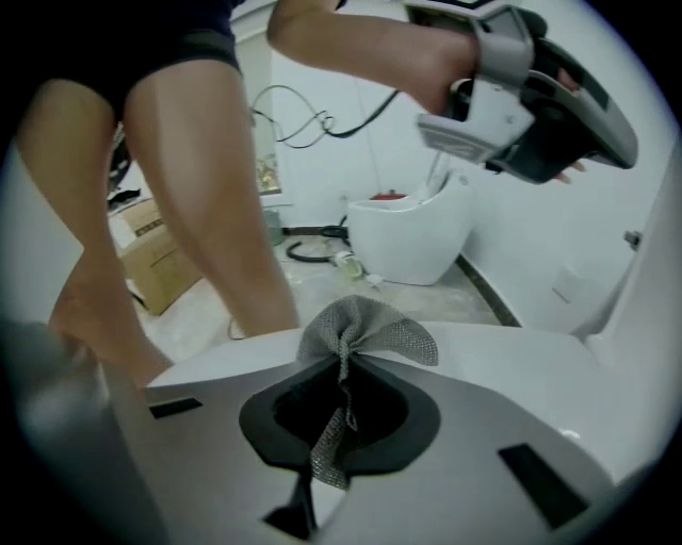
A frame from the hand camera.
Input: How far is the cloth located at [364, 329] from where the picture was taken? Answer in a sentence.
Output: It's roughly 0.12 m from the lens.
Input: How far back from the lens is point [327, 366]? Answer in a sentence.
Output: I'd say 0.09 m.
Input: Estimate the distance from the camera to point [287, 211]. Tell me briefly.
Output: Approximately 1.64 m.
